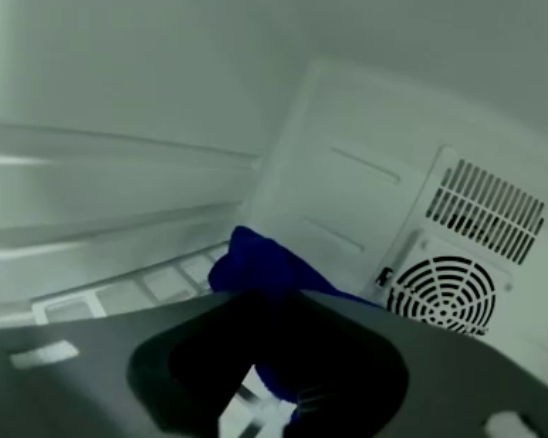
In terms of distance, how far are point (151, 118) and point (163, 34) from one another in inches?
1.45

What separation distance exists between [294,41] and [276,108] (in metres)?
0.051

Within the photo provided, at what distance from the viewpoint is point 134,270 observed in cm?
11.9

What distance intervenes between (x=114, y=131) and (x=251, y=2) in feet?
0.314

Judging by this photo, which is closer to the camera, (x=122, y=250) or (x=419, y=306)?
(x=122, y=250)

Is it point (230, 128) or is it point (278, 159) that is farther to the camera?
point (278, 159)

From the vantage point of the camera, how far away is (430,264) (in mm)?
128

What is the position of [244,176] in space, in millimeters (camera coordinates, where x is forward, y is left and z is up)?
(164, 23, 33)

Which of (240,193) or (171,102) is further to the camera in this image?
(240,193)

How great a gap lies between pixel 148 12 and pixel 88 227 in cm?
9.7

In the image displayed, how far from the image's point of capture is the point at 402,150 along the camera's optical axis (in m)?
0.131

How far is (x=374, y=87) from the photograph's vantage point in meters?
0.129

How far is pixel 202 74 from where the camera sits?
0.088 meters

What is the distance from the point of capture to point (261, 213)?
19.1 cm

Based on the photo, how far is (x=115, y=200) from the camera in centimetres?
8.9

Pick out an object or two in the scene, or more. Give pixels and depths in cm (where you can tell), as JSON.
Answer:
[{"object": "blue cloth", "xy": [264, 265], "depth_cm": 12.1}, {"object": "wire shelf", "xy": [144, 284]}]

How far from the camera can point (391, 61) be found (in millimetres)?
105

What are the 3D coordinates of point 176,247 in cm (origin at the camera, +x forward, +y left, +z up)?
(14.3, 6.7, -2.1)
